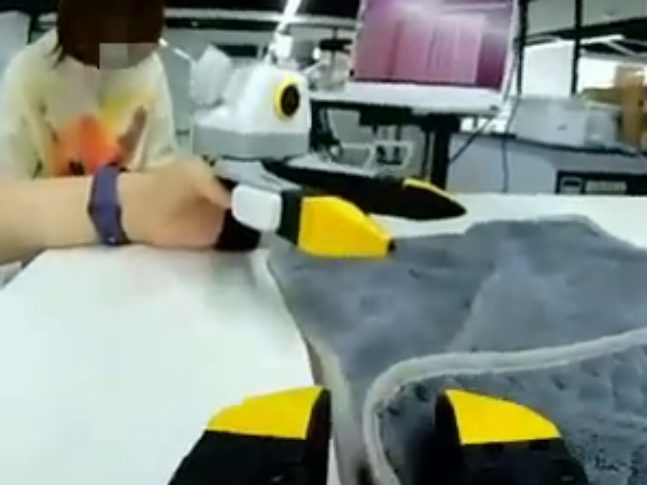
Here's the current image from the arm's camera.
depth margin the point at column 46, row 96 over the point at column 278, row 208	50 centimeters
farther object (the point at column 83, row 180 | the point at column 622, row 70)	the point at column 622, row 70
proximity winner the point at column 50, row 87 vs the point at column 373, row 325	the point at column 373, row 325
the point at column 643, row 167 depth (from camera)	200 centimeters
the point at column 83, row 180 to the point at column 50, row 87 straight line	59 centimeters
